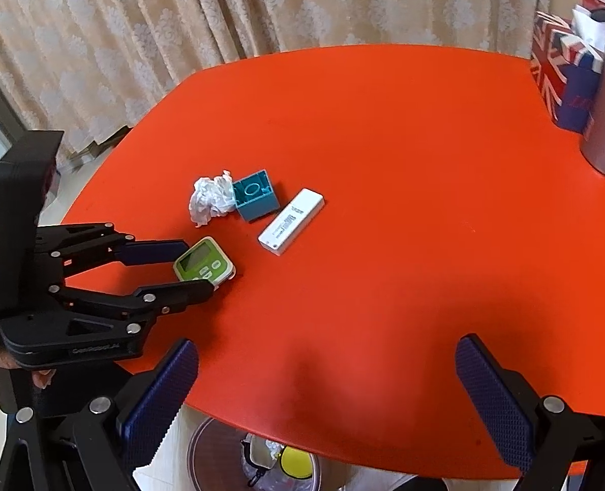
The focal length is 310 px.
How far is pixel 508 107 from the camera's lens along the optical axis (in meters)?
0.266

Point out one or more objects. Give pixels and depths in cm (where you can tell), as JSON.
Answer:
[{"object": "clear trash bin", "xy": [256, 475]}, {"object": "timer", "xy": [204, 265], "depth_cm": 21.9}]

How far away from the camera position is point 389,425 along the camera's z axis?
0.142 meters

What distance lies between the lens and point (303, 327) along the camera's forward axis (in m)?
0.189

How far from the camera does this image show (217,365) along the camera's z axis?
18.8cm

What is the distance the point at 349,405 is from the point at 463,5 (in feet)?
4.159

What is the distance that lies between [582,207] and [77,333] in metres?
0.360

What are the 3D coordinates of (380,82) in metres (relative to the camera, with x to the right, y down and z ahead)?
(0.093, -0.203, 0.341)

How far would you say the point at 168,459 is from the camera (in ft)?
1.869

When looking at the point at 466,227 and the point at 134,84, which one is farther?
the point at 134,84

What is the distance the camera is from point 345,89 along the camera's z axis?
348 mm

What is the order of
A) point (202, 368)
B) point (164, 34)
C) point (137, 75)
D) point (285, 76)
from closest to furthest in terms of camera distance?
point (202, 368) → point (285, 76) → point (164, 34) → point (137, 75)

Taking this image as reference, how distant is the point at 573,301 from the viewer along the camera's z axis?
0.472 feet

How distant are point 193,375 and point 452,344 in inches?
5.41

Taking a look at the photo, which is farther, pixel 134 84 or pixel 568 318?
pixel 134 84

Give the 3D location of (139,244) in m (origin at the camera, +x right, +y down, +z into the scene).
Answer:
(-0.121, -0.001, 0.210)

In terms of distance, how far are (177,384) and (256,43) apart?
123.1cm

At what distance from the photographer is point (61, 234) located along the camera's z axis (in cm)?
18.4
